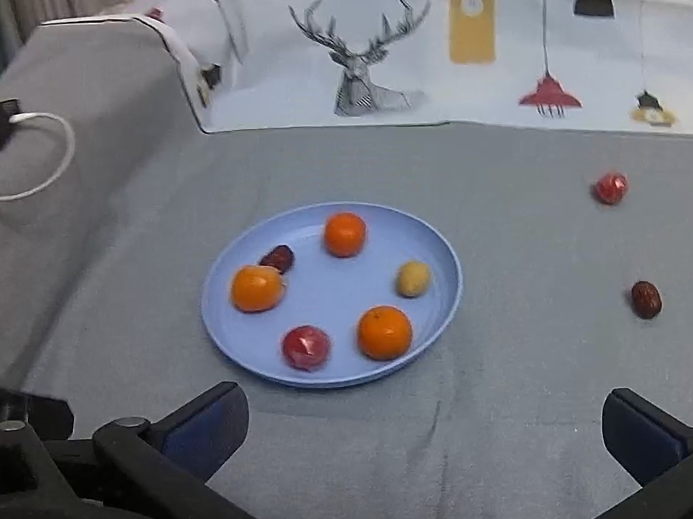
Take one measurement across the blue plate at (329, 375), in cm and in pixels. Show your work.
Physical span ~ 20.0 cm
Edges: (202, 295), (462, 295)
Span in the image = 462 - 202 = 260 px
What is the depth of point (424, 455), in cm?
32.2
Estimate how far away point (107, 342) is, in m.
0.390
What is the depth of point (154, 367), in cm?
37.3
